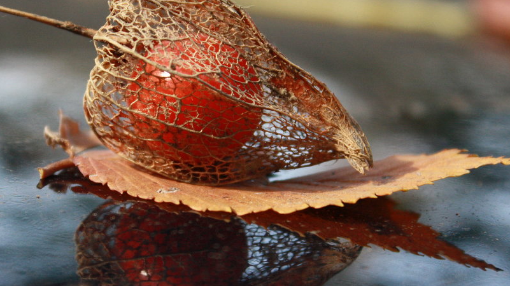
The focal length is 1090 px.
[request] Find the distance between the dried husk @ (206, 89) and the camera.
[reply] 0.137 metres
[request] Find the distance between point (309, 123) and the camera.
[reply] 0.141 metres
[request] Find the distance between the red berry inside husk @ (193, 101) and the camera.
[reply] 0.138 metres
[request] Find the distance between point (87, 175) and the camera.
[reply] 0.143 metres
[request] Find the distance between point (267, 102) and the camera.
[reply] 0.140 metres
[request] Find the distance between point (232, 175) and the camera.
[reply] 0.143 metres
